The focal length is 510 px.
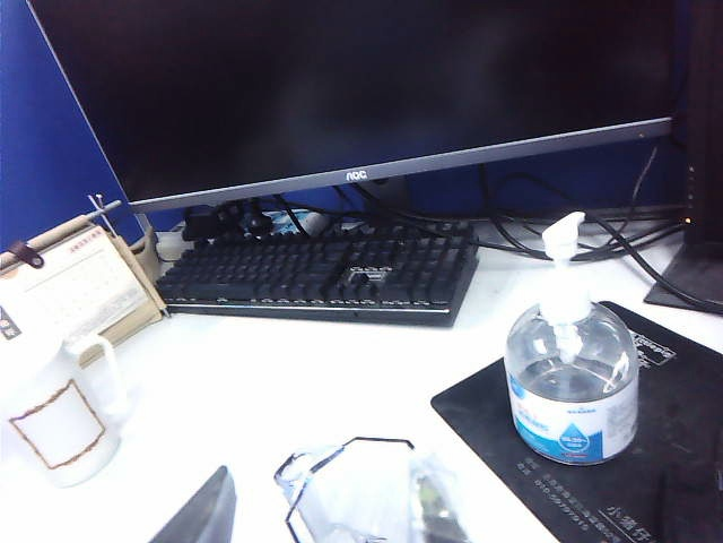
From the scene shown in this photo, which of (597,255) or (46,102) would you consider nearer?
(597,255)

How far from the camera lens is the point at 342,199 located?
774 mm

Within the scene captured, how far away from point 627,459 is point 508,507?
0.09 metres

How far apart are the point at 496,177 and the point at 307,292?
297 mm

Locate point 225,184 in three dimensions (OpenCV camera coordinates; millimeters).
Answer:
(-171, -102, 618)

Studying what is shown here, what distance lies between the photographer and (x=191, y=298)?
2.180 ft

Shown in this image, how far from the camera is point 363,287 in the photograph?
0.55 meters

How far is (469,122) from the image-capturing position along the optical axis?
1.694ft

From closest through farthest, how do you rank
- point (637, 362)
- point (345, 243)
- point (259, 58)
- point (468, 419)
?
1. point (637, 362)
2. point (468, 419)
3. point (259, 58)
4. point (345, 243)

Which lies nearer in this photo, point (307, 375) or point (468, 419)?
point (468, 419)

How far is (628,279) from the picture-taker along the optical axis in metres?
0.53

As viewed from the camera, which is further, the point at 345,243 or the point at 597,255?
the point at 345,243

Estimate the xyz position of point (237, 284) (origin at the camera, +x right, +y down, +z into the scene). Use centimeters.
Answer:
(-16.0, 1.8, 63.3)

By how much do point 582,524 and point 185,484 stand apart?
30.4 centimetres

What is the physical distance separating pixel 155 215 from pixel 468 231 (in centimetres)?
62.0

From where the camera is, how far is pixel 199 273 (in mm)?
690

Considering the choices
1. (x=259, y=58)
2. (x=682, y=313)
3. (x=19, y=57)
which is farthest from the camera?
(x=19, y=57)

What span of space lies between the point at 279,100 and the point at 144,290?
0.30 m

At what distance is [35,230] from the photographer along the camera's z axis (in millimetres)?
790

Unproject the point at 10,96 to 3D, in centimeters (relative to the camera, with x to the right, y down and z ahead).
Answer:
(-52.4, -25.4, 75.3)

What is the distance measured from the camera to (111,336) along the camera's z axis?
63.7 centimetres

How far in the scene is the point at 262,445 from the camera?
446 mm

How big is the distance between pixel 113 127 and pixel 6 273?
203mm
